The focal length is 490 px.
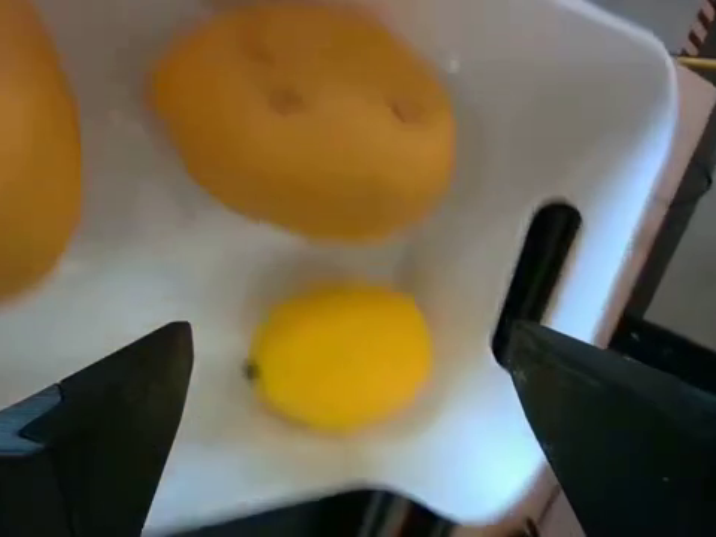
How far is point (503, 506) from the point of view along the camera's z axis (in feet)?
0.521

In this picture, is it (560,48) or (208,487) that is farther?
(208,487)

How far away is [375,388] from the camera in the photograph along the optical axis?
149 mm

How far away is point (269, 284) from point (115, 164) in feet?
0.204

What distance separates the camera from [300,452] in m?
0.164

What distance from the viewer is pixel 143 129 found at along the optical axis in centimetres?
13.1

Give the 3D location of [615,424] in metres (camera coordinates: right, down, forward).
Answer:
(0.040, 0.024, 0.078)

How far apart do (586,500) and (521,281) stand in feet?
0.264

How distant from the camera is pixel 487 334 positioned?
0.542 ft

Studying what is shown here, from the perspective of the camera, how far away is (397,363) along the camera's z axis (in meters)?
0.152

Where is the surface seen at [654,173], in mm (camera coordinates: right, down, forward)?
(75, -24, 130)

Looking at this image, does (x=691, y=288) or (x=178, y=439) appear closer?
(x=178, y=439)

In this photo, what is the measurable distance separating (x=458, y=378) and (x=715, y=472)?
107 mm

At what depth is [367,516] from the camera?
238 mm

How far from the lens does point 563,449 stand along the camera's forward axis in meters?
0.091

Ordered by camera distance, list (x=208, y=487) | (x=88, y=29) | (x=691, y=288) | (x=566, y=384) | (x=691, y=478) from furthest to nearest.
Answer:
(x=691, y=288)
(x=208, y=487)
(x=88, y=29)
(x=566, y=384)
(x=691, y=478)

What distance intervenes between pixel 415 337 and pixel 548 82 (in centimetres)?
8.1

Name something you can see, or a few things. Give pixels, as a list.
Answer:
- smaller yellow lemon (342, 360)
